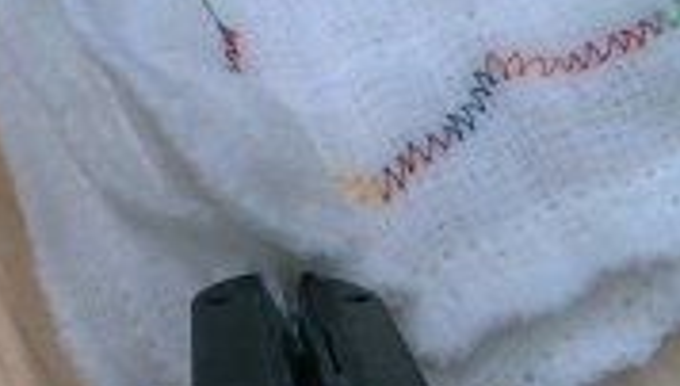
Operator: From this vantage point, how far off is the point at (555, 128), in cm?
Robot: approximately 10.1 cm
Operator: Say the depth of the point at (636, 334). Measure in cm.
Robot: approximately 10.1 cm
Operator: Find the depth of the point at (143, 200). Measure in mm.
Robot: approximately 98 mm
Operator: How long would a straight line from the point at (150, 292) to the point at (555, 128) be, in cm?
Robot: approximately 5.1 cm
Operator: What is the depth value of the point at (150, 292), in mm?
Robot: approximately 97 mm
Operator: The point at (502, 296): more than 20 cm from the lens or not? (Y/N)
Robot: N
